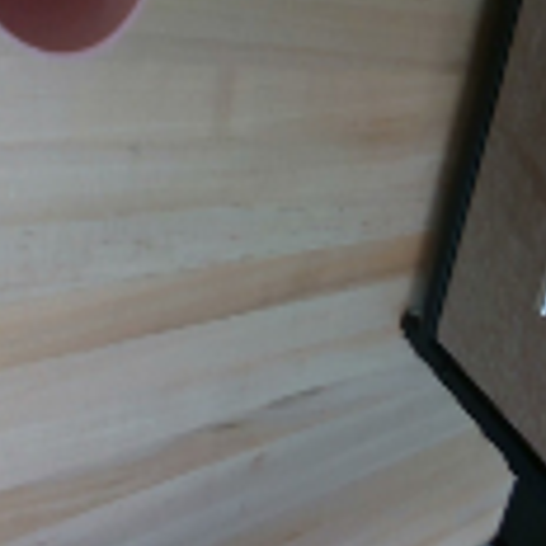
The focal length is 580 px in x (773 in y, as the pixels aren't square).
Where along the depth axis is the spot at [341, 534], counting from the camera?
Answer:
The estimated depth of the spot at [341, 534] from the camera is 63.7 cm.
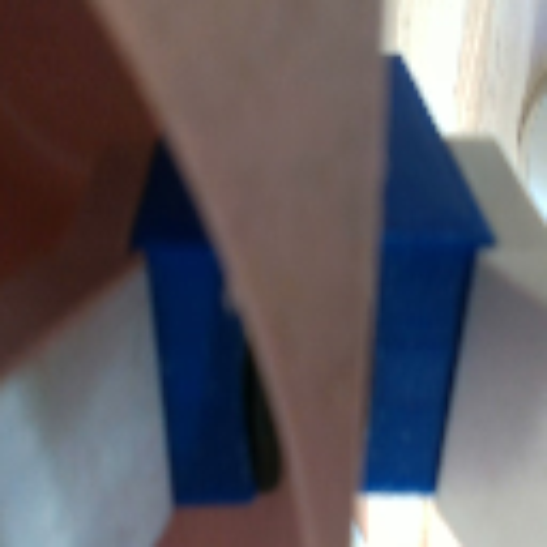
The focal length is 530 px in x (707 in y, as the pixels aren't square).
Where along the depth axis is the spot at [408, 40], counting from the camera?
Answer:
The estimated depth of the spot at [408, 40] from the camera is 54.2 cm.
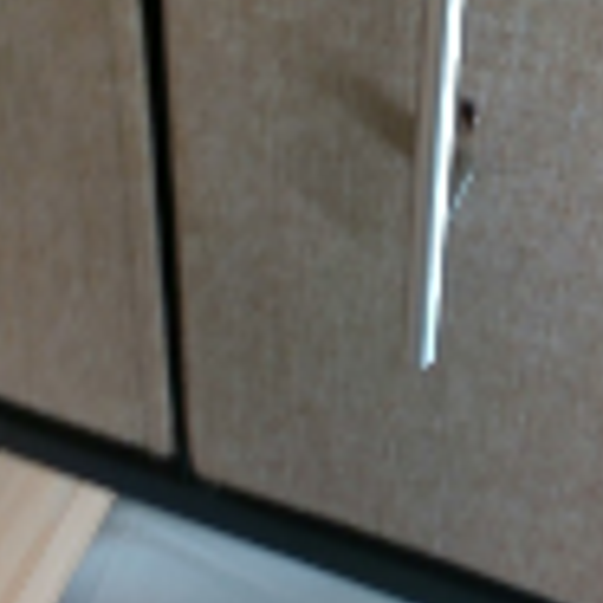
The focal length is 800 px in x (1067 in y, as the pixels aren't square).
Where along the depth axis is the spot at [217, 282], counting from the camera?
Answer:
The estimated depth of the spot at [217, 282] from the camera is 32.4 cm.
